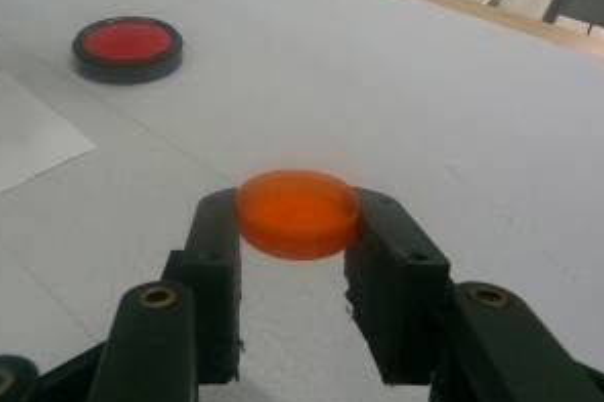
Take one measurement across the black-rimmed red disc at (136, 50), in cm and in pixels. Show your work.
Actual size: about 6.5 cm
Edge pixels: (74, 50), (181, 50)
Size in the image = 181 - 74 = 107 px
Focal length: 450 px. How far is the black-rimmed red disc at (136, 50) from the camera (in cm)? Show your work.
Depth = focal length * actual size / size in the image = 450 * 6.5 / 107 = 27.3 cm
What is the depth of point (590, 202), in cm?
21.8
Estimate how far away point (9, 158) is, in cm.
21.6
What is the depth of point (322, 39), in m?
0.326
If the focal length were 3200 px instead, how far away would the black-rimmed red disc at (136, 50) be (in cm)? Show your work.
Depth = focal length * actual size / size in the image = 3200 * 6.5 / 107 = 194.4 cm
